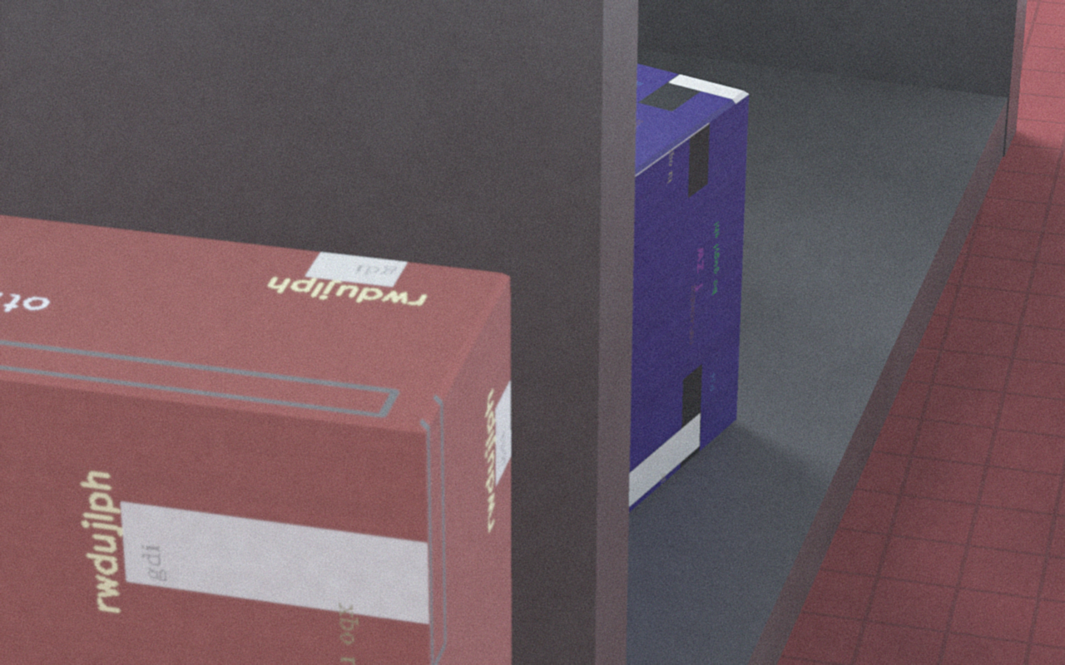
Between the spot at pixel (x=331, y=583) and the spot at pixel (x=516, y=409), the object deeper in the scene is the spot at pixel (x=516, y=409).
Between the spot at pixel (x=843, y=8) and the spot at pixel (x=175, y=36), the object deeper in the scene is the spot at pixel (x=843, y=8).
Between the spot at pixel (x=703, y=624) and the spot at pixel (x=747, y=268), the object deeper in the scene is the spot at pixel (x=747, y=268).
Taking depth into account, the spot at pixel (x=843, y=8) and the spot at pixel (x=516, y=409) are 376 mm apart.
